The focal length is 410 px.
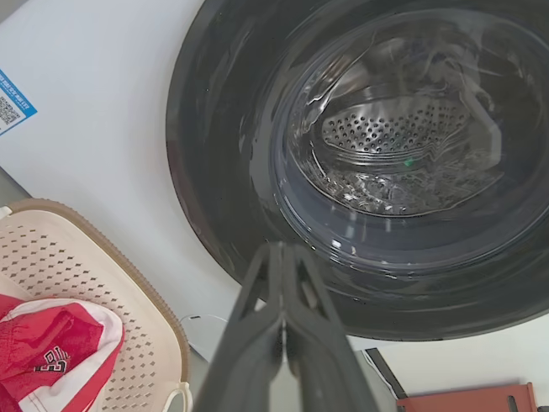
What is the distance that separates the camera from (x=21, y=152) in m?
0.477

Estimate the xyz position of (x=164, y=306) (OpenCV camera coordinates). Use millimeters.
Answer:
(-135, 122, 506)

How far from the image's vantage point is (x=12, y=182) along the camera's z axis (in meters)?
0.526

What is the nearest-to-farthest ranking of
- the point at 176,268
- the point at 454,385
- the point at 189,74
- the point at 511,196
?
1. the point at 189,74
2. the point at 511,196
3. the point at 176,268
4. the point at 454,385

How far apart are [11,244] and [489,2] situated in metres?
0.501

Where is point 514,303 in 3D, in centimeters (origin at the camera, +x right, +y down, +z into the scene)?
(26.8, 11.0, 45.2)

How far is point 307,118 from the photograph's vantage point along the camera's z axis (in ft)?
1.347

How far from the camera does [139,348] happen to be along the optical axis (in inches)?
20.62

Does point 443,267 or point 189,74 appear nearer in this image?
point 189,74

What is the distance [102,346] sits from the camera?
1.564ft

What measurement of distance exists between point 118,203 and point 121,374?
218 millimetres

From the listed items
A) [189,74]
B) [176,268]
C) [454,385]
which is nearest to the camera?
[189,74]

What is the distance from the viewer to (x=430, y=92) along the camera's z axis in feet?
1.295

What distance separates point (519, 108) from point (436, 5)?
0.469 ft

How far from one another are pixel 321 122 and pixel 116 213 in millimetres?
280

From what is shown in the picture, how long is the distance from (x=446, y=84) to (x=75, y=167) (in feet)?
1.356

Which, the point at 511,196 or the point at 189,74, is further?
the point at 511,196

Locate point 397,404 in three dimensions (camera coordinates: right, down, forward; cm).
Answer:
(43.2, 70.1, 144.5)

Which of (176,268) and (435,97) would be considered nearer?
(435,97)

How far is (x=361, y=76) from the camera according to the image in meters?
0.383

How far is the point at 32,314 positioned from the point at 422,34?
0.454 metres

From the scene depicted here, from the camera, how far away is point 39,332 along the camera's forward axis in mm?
414

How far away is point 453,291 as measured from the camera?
47.4cm
